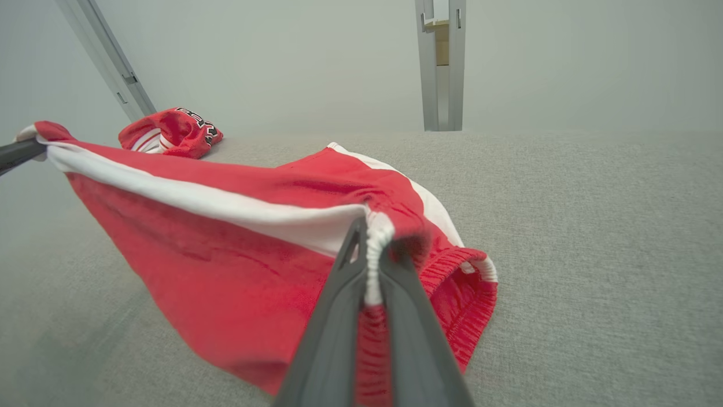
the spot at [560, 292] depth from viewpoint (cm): 19.0
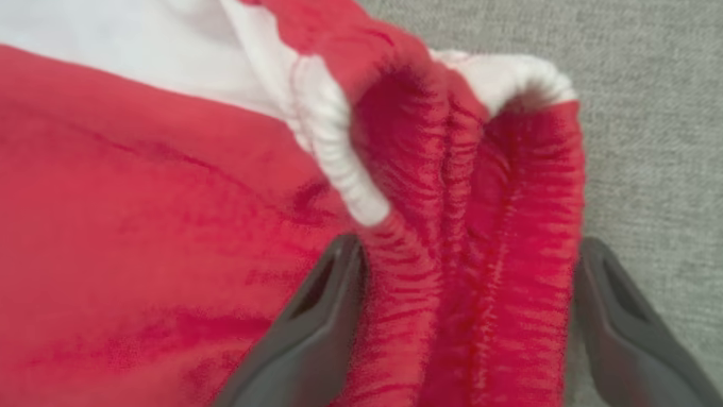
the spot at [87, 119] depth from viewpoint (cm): 12.3
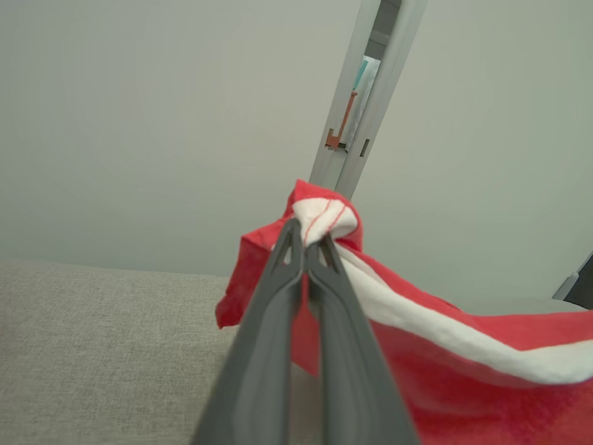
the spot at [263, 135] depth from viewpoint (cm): 51.7
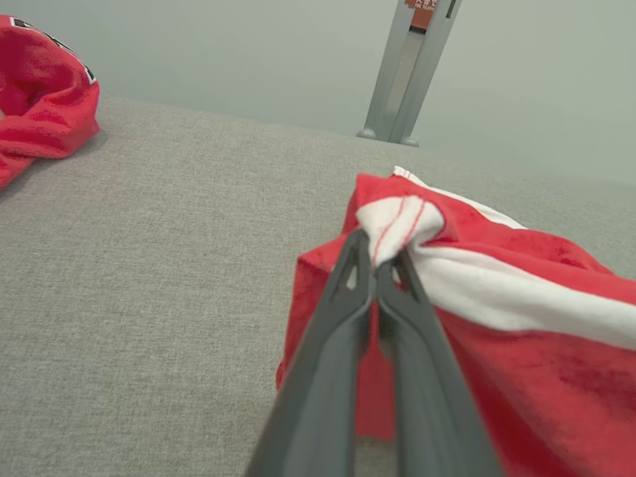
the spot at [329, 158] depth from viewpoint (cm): 39.4
